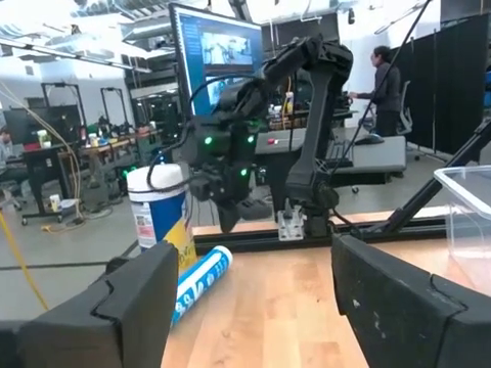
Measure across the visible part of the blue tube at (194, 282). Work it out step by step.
Actual span ≈ 4.6 cm
Edge pixels: (184, 272), (204, 291)
Apparent span = √((204 − 184)² + (291 − 272)²) = 28 px
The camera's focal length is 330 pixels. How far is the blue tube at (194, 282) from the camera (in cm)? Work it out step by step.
Depth = focal length × actual span / apparent span = 330 × 4.6 / 28 = 54.2 cm
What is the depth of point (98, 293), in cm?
6.7
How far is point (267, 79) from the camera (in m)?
0.556
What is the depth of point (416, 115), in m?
4.405
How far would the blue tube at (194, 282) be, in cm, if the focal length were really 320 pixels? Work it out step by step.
Depth = focal length × actual span / apparent span = 320 × 4.6 / 28 = 52.6 cm
